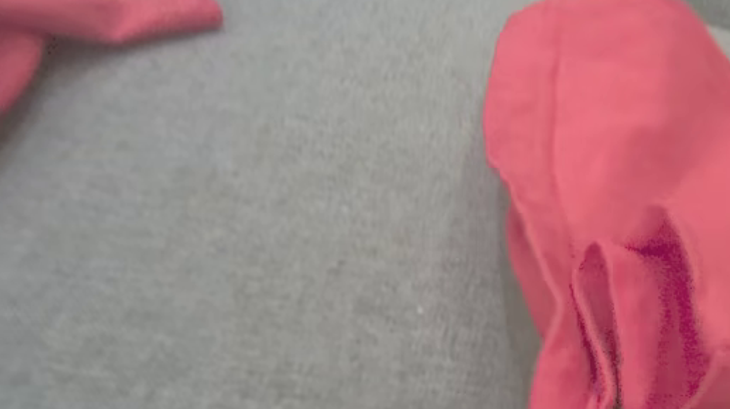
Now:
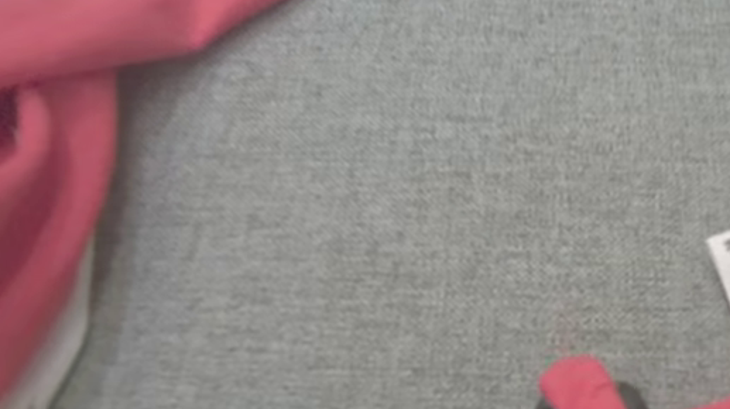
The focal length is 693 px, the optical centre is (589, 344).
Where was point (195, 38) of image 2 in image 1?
[116, 33]
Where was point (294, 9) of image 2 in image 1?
[199, 38]
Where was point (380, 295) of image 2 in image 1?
[208, 203]
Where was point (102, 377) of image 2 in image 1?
out of view
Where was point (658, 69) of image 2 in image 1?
[461, 119]
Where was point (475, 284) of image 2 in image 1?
[284, 208]
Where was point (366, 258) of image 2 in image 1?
[204, 181]
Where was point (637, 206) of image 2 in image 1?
[421, 187]
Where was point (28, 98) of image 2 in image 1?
out of view
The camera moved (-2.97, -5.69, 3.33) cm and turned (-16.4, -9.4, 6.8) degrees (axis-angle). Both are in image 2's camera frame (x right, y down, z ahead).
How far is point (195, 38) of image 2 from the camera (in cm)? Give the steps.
In image 1: (116, 33)
Lens distortion: too large to triangulate
Depth ≈ 13.4 cm
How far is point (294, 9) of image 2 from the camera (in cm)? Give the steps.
In image 1: (199, 38)
Lens distortion: too large to triangulate
Depth ≈ 14.3 cm
